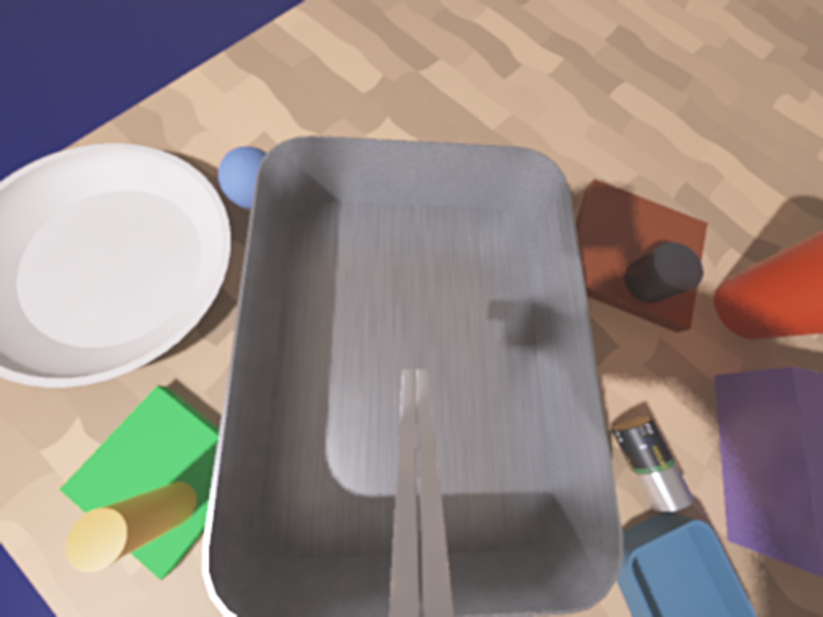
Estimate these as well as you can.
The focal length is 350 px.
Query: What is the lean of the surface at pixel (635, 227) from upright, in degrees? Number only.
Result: 90
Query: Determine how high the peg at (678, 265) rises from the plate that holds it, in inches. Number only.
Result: 1.2
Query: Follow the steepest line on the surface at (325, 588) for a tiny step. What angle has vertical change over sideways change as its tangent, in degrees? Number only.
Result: 90
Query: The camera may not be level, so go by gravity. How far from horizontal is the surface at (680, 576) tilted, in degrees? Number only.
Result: 0
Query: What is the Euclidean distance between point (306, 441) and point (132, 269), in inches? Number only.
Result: 6.8
